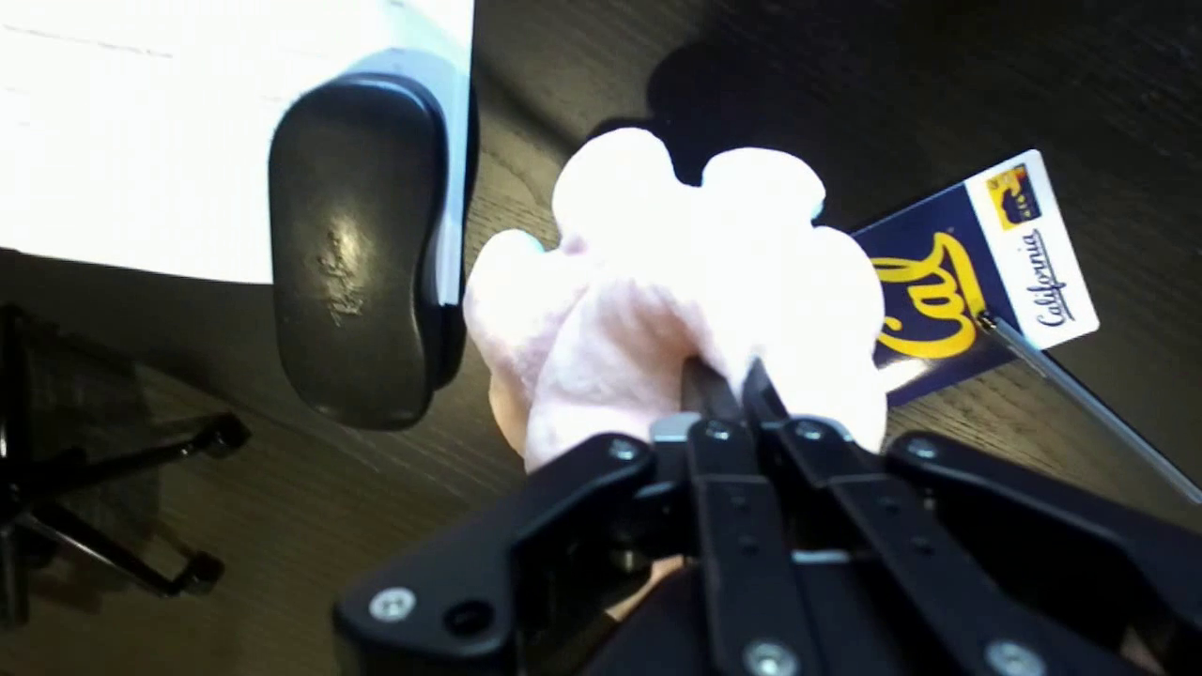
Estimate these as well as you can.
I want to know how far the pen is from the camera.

13.3 inches.

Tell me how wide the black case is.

3.3 inches.

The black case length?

6.9 inches.

